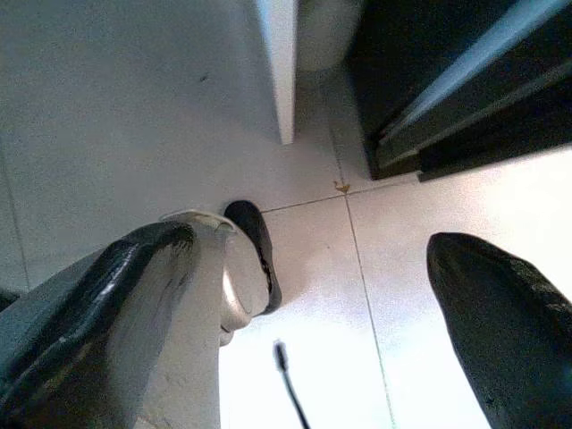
Camera-to-point (x=517, y=407) range in millimetres? Leave out the unit.
69
Point (x=345, y=348) is how far from the camera in millimetres? Leave out the unit.
627
Is point (x=551, y=357) further back in the scene than point (x=359, y=326)? True or false?
False
In terms of distance from the camera, by what margin does point (x=472, y=223) exceed point (x=517, y=326) in millimetres? Leave out the unit.
548
